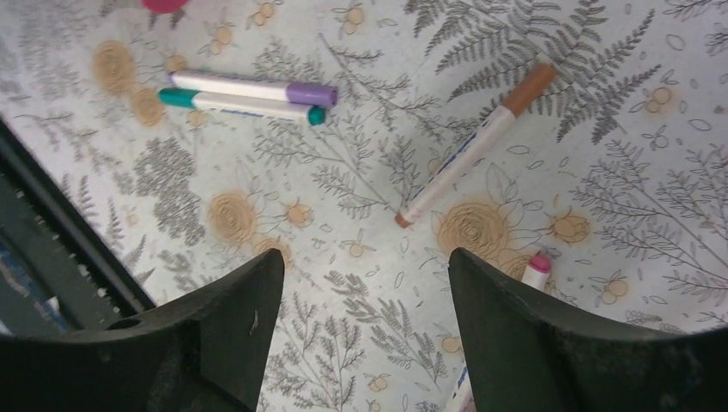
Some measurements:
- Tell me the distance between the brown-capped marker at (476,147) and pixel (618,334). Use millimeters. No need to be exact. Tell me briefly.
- 163 mm or so.
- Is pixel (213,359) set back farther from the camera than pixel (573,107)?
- nope
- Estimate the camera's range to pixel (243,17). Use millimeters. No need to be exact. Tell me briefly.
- Estimated at 248 mm.
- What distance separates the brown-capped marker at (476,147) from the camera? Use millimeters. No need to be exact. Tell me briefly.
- The camera is 214 mm from the brown-capped marker at (476,147).
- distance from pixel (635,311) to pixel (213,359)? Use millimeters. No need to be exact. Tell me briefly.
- 236 mm
